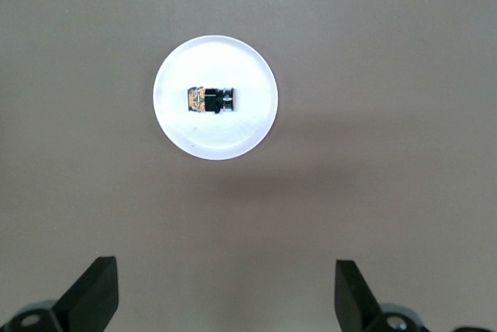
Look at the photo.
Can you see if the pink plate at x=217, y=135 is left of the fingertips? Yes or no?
yes

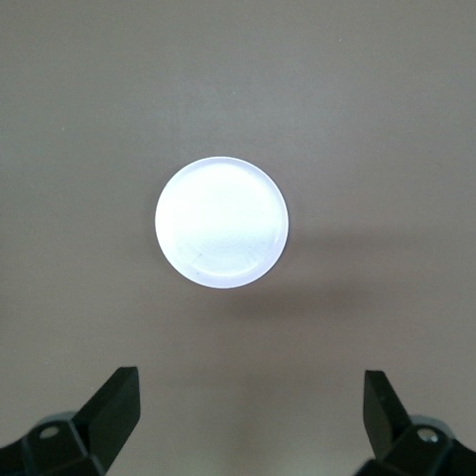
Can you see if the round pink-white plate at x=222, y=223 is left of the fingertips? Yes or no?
yes

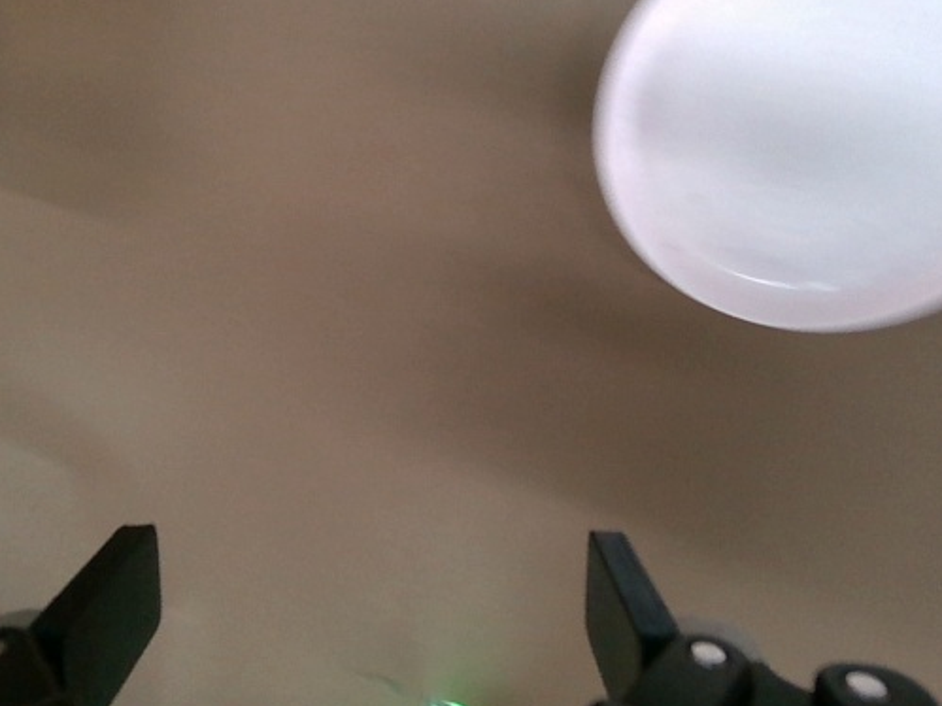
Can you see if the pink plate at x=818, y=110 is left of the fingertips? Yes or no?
no

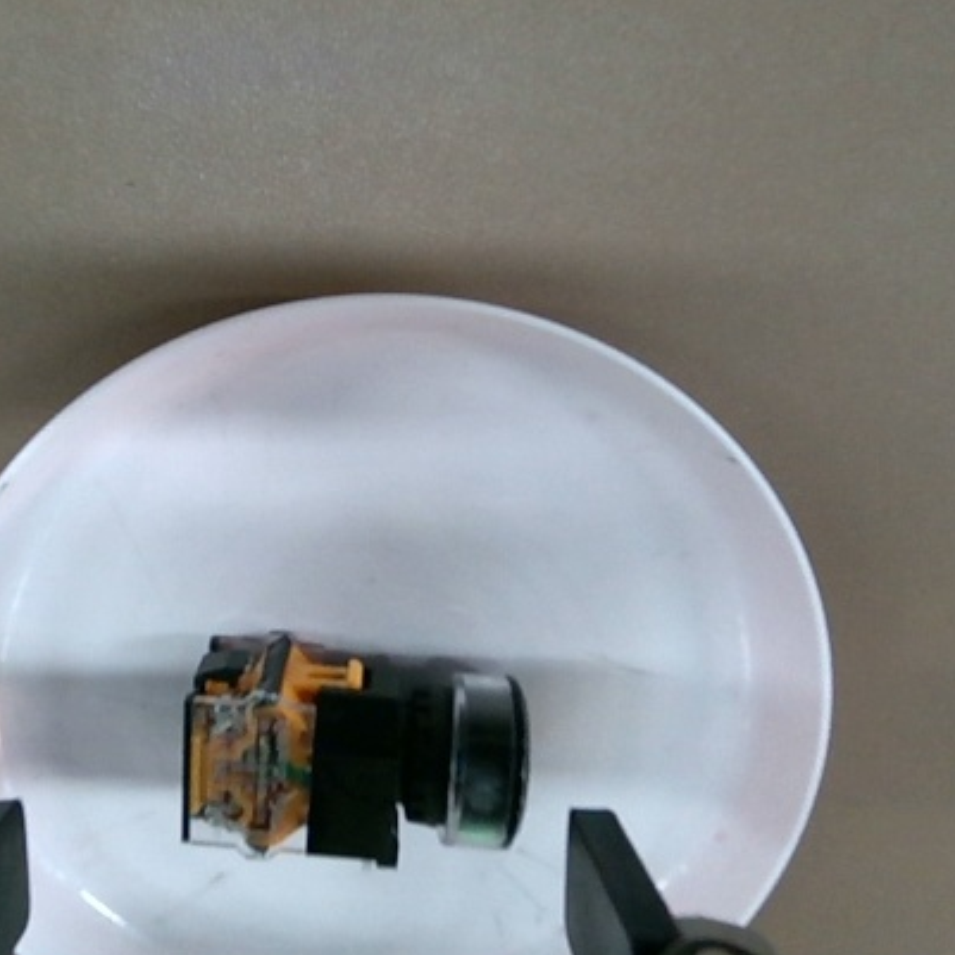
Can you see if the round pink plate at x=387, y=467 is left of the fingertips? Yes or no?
no

